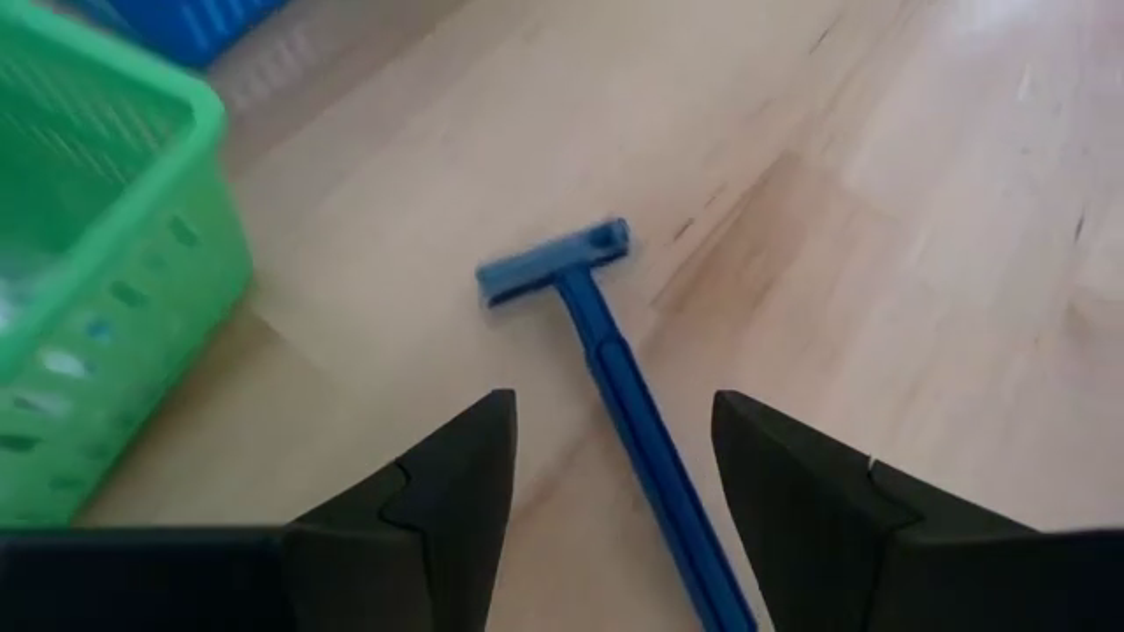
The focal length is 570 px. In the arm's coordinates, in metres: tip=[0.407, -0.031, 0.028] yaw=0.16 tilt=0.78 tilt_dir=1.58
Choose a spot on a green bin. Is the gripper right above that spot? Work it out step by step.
Green bin: at (106, 264)
Where the gripper would land: (590, 452)
Error right in the image ≈ -0.085 m
Error up in the image ≈ 0.016 m
Image right, in the arm's axes = (cos(yaw), sin(yaw)) = (cos(0.16), sin(0.16)) = (0.987, 0.159)
Image up, in the arm's axes = (-sin(yaw), cos(yaw)) = (-0.159, 0.987)
Move = error right * image right + error up * image up = -0.085 * (0.987, 0.159) + 0.016 * (-0.159, 0.987) = (-0.086, 0.002) m
New position = tip + move = (0.407, -0.031) + (-0.086, 0.002) = (0.321, -0.029) m
Length of the move = sqrt((-0.086)^2 + 0.002^2) = 0.086 m
Lined up (within 0.02 m)? 0.086 >= 0.02, so no
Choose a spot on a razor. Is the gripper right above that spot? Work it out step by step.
Razor: at (606, 376)
Where the gripper would land: (590, 452)
Error right in the image ≈ 0.001 m
Error up in the image ≈ 0.013 m
Image right, in the arm's axes = (cos(yaw), sin(yaw)) = (cos(0.16), sin(0.16)) = (0.987, 0.159)
Image up, in the arm's axes = (-sin(yaw), cos(yaw)) = (-0.159, 0.987)
Move = error right * image right + error up * image up = 0.001 * (0.987, 0.159) + 0.013 * (-0.159, 0.987) = (-0.001, 0.013) m
New position = tip + move = (0.407, -0.031) + (-0.001, 0.013) = (0.406, -0.018) m
Length of the move = sqrt((-0.001)^2 + 0.013^2) = 0.013 m
Lined up (within 0.02 m)? 0.013 < 0.02, so yes
